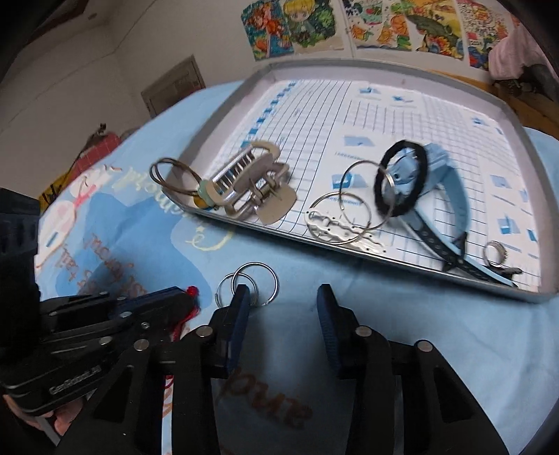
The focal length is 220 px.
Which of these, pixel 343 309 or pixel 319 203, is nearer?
pixel 343 309

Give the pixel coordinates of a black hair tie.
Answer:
[401, 182]

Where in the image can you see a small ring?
(494, 252)

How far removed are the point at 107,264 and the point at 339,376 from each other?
21.0 cm

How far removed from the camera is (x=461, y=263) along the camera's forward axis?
0.086 metres

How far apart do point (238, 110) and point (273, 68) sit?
0.104 meters

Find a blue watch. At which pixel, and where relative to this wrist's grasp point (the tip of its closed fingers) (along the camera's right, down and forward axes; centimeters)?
(444, 189), offset (12.1, -7.2, -0.4)

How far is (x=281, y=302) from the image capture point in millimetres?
120

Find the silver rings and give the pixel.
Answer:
(253, 282)

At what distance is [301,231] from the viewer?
0.147 metres

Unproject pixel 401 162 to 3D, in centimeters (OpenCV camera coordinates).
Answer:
(7.0, -4.3, 10.7)

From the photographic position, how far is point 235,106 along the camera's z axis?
0.229 metres

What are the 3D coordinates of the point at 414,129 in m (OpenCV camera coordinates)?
(0.130, -0.104, 0.161)

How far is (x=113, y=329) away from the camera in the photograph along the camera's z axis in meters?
0.078

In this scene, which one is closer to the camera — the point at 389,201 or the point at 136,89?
the point at 389,201

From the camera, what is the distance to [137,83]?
1.378 m

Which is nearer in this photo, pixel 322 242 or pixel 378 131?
pixel 322 242

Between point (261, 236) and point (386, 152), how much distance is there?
0.110 meters

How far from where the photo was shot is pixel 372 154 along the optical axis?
159 mm

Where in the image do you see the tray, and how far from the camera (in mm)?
[401,252], 122 mm

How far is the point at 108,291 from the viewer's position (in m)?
0.133

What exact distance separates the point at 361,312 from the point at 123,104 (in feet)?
8.804
